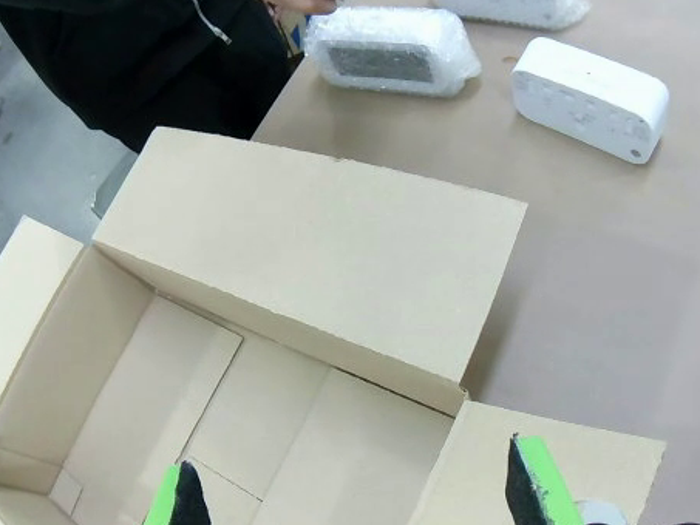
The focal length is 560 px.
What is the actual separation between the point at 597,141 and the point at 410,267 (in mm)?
242

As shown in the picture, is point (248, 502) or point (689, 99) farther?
point (689, 99)

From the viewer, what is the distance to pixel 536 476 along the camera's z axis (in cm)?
11.2

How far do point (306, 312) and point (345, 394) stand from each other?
0.106m

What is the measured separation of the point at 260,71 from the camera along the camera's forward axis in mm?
839

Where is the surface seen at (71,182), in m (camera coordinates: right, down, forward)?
(-1.177, -0.356, 2.168)

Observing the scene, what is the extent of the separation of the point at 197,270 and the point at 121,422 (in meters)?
0.200

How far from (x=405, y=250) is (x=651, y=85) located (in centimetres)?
25.9

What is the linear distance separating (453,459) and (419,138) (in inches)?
13.13

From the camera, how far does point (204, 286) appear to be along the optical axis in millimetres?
406

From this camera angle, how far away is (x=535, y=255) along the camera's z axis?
1.450ft

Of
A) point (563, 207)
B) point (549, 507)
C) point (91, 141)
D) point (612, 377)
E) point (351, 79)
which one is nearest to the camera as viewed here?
point (549, 507)

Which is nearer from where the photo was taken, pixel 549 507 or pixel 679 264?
pixel 549 507

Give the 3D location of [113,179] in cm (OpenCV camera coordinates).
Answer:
(-63.4, -23.1, 140.8)

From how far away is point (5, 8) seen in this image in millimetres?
545

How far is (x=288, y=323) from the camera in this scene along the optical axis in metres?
0.381

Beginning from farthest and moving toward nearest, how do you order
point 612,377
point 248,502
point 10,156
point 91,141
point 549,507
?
point 10,156 > point 91,141 > point 248,502 > point 612,377 > point 549,507

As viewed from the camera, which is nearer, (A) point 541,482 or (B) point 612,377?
(A) point 541,482

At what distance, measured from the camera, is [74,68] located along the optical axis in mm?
642

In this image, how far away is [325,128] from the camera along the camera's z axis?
0.577 meters

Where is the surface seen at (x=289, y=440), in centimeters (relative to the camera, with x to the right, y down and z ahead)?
(-4.8, 14.2, 42.9)

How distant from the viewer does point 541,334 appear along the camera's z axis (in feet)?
1.348

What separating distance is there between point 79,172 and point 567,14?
84.98 inches
